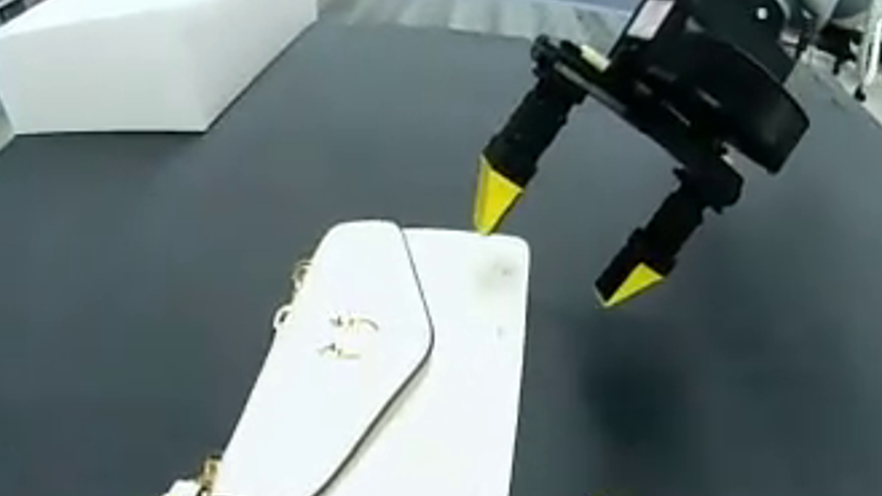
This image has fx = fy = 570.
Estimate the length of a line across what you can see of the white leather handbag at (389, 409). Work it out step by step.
Actual span: about 13.0 cm
Endpoints: (252, 394), (515, 424)
Apparent span = sqrt((515 - 252)^2 + (424 - 394)^2) = 265 px
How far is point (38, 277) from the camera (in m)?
0.425
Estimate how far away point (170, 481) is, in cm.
30.4
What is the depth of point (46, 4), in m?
0.569
